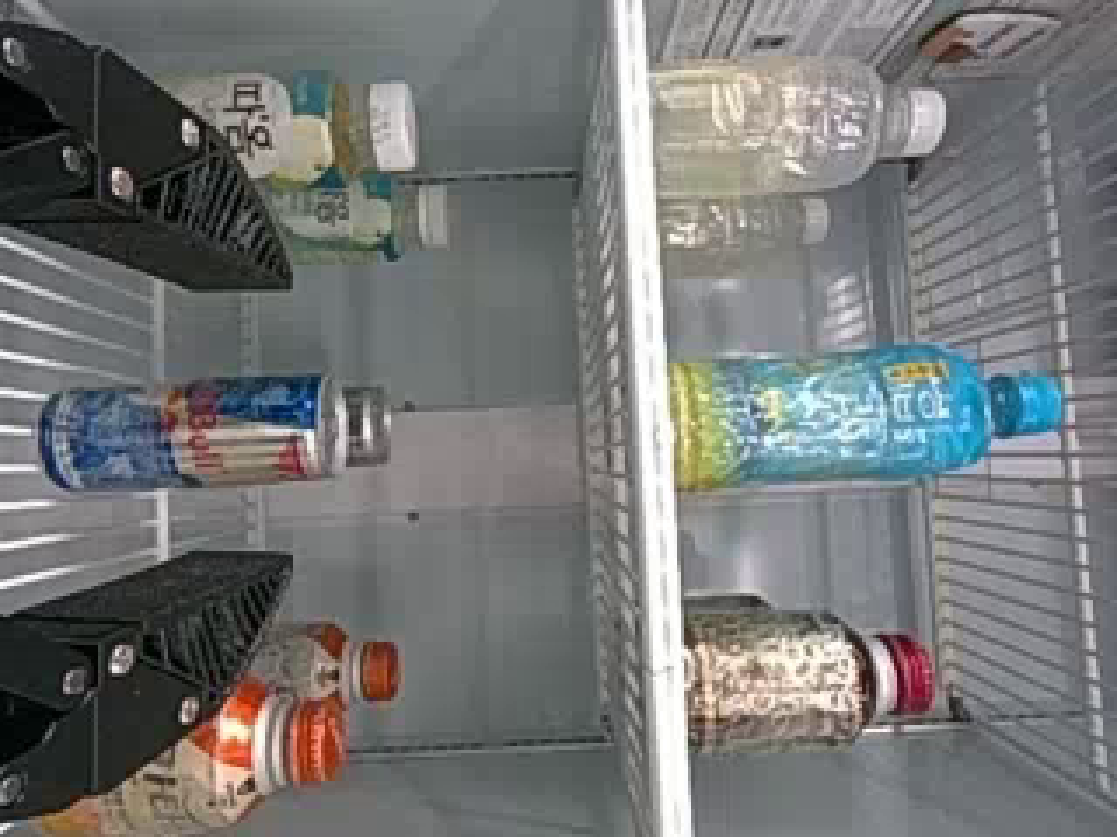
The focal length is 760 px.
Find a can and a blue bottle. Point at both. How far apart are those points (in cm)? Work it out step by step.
Can: at (214, 430), depth: about 35.1 cm
Blue bottle: at (877, 413), depth: about 34.4 cm
Difference across the image: about 30.4 cm
Depth difference = 35.1 - 34.4 = 0.7 cm
Distance = sqrt(difference across the image^2 + depth difference^2) = sqrt(30.4^2 + 0.7^2) = 30.4 cm
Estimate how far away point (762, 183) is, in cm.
36.1
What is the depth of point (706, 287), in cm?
65.5
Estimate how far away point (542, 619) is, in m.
0.63
